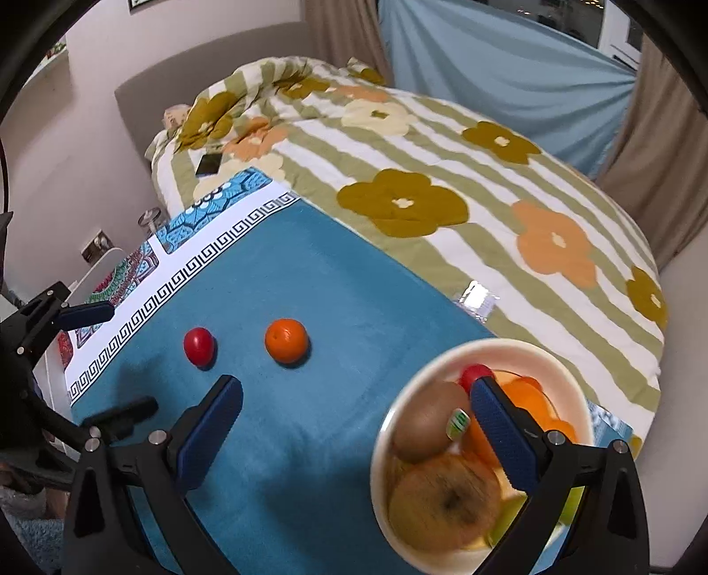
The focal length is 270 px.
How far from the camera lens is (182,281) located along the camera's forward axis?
271mm

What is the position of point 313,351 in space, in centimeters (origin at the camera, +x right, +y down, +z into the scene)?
(-3.6, 4.2, 23.3)

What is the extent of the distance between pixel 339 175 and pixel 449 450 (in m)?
0.671

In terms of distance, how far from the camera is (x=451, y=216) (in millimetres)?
553

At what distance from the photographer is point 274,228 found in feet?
0.996

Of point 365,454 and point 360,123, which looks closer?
point 365,454

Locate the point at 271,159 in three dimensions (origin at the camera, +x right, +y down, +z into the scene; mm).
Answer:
(-250, -432, 709)

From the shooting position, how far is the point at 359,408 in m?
0.208

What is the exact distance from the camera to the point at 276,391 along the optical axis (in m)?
0.215

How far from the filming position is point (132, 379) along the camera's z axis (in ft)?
0.698

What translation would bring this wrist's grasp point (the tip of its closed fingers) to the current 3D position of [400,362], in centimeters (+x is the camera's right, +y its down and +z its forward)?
(3.8, 1.5, 9.7)

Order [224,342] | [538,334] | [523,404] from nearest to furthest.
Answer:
[523,404] < [224,342] < [538,334]

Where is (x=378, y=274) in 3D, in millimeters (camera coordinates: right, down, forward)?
(24, -29, 274)

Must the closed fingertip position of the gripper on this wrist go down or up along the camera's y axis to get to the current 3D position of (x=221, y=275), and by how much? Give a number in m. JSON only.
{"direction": "up", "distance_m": 0.067}

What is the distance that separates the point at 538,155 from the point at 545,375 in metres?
0.896

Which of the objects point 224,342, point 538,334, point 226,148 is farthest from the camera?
point 226,148

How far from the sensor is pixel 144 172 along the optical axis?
0.879 metres

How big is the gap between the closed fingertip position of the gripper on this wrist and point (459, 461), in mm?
87

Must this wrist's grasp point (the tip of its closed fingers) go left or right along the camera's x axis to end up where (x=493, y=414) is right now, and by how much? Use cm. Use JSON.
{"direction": "right", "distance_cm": 5.1}

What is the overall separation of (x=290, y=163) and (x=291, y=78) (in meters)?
0.634

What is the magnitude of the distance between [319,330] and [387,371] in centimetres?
7.0

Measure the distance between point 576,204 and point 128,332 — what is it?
42.09 inches

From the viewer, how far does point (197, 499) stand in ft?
0.530

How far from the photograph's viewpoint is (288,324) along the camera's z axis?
0.698 ft

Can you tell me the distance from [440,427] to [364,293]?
0.477 ft

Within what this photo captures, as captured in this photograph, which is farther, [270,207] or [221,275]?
[270,207]

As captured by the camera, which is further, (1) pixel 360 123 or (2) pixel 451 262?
(1) pixel 360 123
